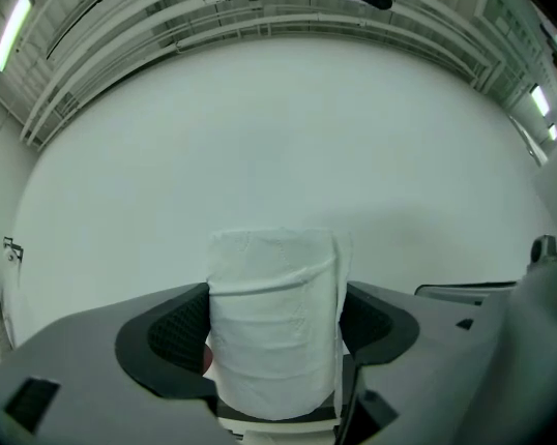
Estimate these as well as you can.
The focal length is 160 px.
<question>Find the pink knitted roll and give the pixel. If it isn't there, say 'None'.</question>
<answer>None</answer>
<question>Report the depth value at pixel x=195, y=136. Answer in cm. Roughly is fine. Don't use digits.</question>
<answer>Thirty-two centimetres.</answer>
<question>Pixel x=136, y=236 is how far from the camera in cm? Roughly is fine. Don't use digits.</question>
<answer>Twenty-five centimetres.</answer>
